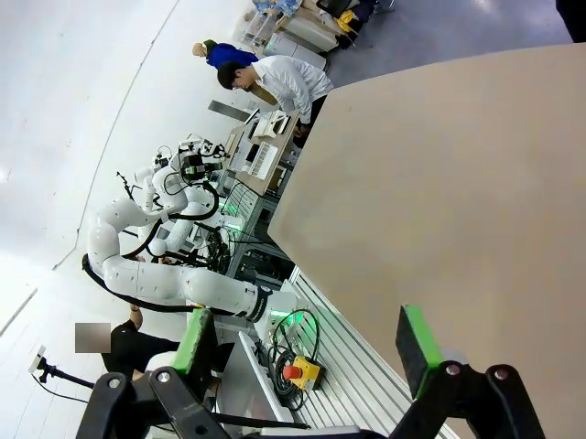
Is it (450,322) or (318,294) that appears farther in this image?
(318,294)

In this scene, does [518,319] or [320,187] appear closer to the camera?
[518,319]

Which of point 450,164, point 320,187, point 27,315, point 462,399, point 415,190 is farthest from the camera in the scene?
point 27,315

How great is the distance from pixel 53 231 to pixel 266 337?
159.05 inches

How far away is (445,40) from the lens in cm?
204.5

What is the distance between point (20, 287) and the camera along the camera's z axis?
9.388 ft

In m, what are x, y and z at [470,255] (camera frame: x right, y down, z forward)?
(0.257, 0.044, 0.437)

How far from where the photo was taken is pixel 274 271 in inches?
109.29

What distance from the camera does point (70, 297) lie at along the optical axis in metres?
3.289

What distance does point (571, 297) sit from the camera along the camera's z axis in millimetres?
275

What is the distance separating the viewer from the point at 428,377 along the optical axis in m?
0.100

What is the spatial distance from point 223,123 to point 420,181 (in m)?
3.589

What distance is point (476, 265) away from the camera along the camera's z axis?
422mm

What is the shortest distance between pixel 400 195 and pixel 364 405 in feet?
1.586

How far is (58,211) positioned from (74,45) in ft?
6.983

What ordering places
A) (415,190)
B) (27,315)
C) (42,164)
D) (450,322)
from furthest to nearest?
(42,164), (27,315), (415,190), (450,322)

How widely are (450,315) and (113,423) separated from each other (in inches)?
17.96

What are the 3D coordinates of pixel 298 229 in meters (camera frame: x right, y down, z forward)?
(0.013, 0.011, 1.009)

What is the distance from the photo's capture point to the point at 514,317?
339mm

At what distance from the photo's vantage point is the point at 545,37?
3.945ft

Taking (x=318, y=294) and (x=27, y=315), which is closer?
(x=318, y=294)

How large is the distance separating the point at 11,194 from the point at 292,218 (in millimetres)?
4331

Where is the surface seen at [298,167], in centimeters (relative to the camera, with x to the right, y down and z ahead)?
(1.5, -21.1, 120.3)
